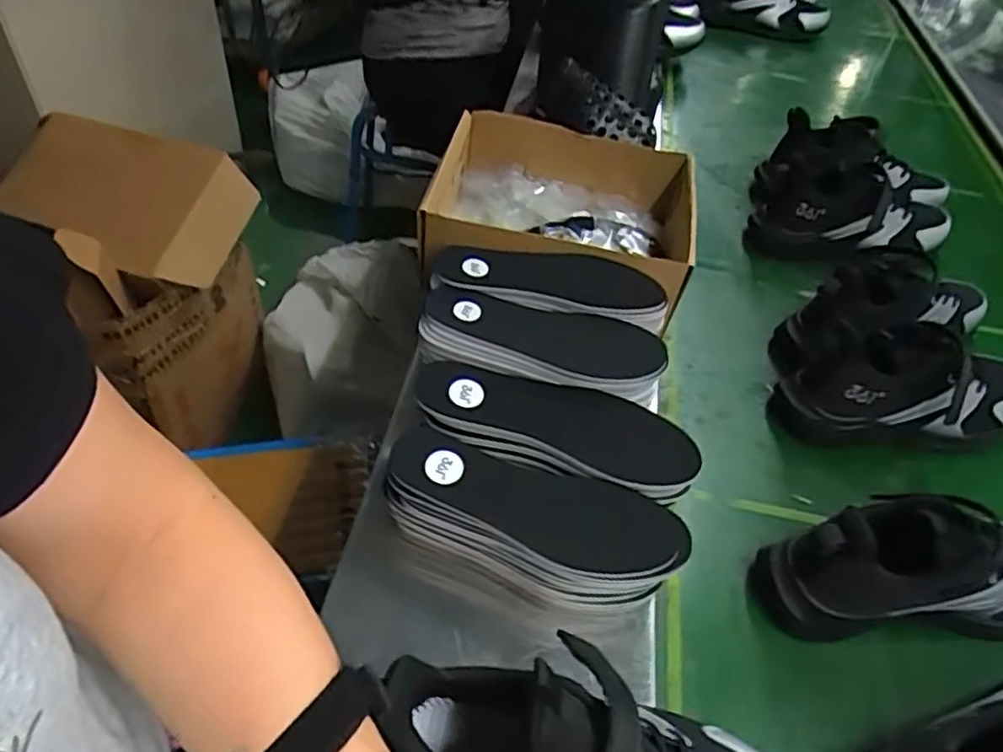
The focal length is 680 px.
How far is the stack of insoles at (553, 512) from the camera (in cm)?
50.2
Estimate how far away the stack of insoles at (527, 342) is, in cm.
57.5
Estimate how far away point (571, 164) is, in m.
0.668
